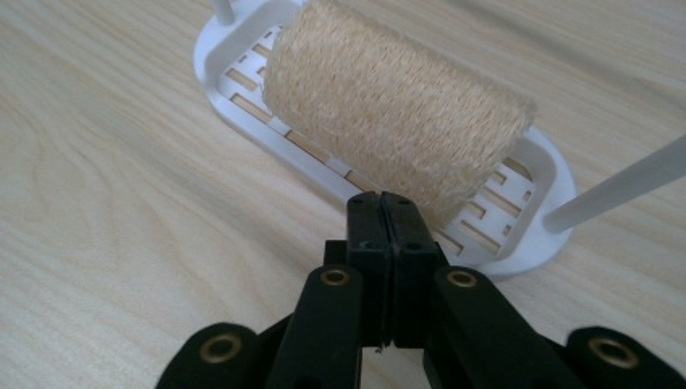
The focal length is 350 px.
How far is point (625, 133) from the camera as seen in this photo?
15.4 centimetres

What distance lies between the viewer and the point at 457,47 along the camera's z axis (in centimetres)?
17.0

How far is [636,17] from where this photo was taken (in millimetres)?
178

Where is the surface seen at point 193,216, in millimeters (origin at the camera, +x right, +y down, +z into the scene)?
(-59, 9, 139)

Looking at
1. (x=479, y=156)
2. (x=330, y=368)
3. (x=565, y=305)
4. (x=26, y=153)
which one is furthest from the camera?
(x=26, y=153)

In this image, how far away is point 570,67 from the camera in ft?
0.546

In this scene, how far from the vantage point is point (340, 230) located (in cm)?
13.8

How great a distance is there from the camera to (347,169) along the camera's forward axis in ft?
0.472

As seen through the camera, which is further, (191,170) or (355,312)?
(191,170)

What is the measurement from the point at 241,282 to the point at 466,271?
0.286ft

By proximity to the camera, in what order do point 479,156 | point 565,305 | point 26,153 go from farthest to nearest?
point 26,153 → point 565,305 → point 479,156

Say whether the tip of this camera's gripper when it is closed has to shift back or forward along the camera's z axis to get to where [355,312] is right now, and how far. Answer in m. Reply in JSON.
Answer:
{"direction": "back", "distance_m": 0.052}

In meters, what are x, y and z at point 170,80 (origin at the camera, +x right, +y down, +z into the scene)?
(-0.079, -0.053, 0.162)

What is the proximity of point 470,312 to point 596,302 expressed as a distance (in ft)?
0.329

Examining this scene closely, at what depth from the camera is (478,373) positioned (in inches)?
1.96

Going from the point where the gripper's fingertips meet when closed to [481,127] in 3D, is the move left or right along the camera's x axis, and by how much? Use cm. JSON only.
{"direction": "right", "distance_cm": 3.0}

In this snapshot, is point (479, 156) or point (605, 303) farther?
point (605, 303)

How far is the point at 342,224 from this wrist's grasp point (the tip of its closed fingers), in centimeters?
2.8

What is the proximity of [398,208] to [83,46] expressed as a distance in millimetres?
175

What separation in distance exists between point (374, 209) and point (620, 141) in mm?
132

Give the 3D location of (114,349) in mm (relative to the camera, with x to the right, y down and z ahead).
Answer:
(-80, 54, 122)

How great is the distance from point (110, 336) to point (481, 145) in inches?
5.46

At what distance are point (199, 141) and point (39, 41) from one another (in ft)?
0.331

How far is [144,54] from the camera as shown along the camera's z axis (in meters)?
0.167

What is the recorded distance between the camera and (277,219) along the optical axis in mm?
139

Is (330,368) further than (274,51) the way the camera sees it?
No

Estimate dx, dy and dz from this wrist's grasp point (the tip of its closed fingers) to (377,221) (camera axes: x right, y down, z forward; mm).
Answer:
(0, 0, -26)
